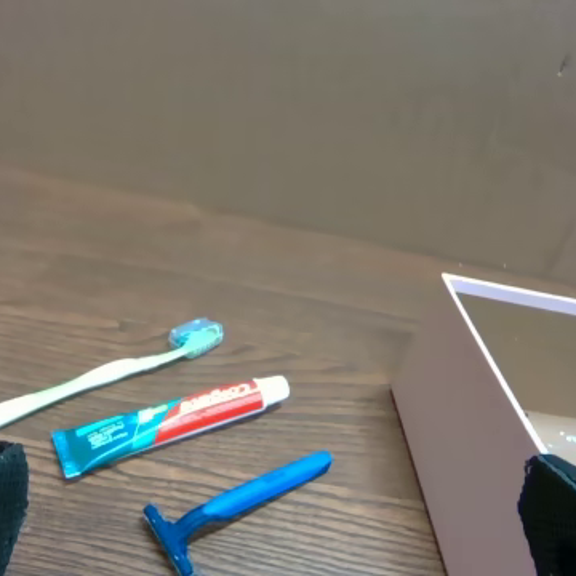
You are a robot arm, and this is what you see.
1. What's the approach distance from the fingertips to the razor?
11.8 cm ahead.
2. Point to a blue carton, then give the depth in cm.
There isn't a blue carton in this view.
